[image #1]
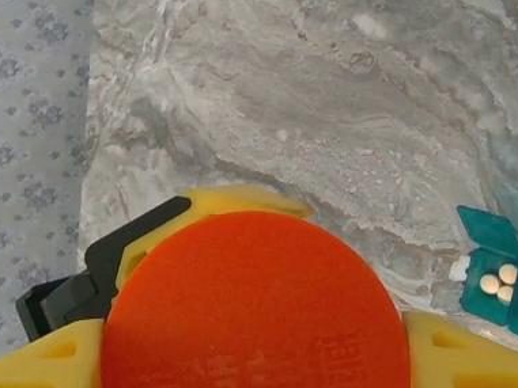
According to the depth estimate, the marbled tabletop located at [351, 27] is 15.2 inches from the camera.
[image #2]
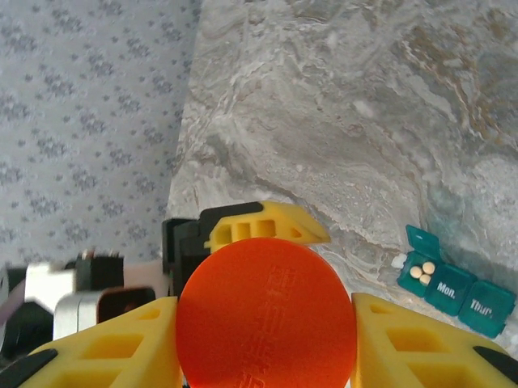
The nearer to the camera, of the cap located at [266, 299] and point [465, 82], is the cap located at [266, 299].
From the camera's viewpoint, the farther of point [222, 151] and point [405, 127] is point [222, 151].
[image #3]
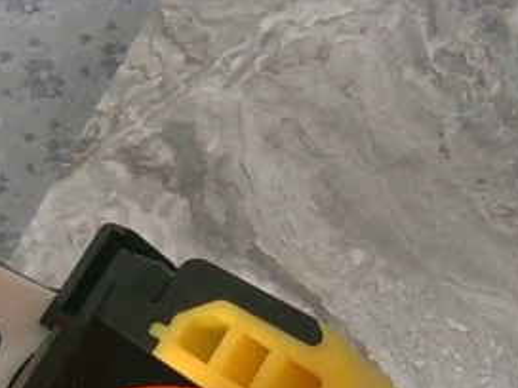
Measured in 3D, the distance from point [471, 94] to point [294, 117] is 5.2 inches.
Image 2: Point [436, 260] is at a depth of 11.4 inches.
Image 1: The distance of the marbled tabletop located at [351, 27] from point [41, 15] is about 19.2 inches.
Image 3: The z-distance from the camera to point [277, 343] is 6.3 inches.
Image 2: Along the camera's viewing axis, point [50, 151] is 23.6 inches out.
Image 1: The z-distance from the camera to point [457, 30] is 13.0 inches.
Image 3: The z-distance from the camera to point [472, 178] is 17.7 inches.
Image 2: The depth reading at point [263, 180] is 19.2 inches.
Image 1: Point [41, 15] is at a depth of 27.1 inches.
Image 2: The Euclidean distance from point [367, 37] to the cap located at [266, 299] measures 15.1 inches.
